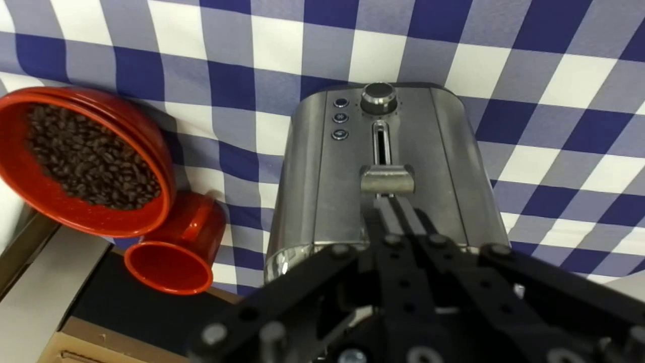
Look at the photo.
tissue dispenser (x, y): Can't see any tissue dispenser
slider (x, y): (387, 180)
